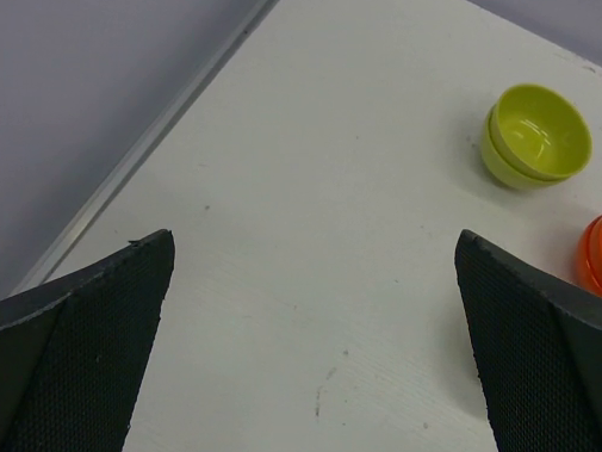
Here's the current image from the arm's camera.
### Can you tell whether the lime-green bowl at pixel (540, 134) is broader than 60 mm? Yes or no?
Yes.

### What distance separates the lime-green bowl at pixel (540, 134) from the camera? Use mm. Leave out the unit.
537

